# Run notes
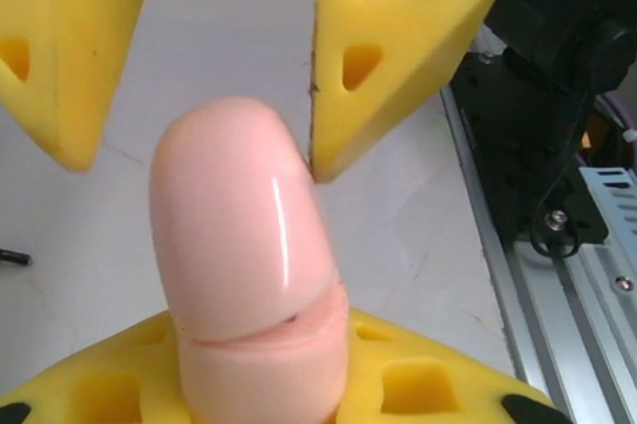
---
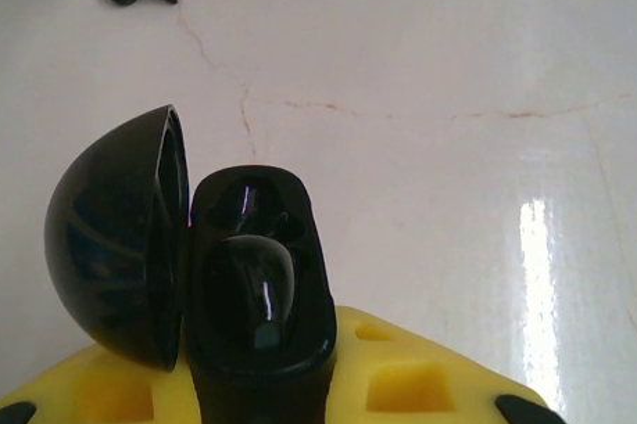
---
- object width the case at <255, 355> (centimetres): 4.4
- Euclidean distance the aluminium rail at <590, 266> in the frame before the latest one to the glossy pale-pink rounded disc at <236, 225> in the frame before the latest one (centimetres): 35.6
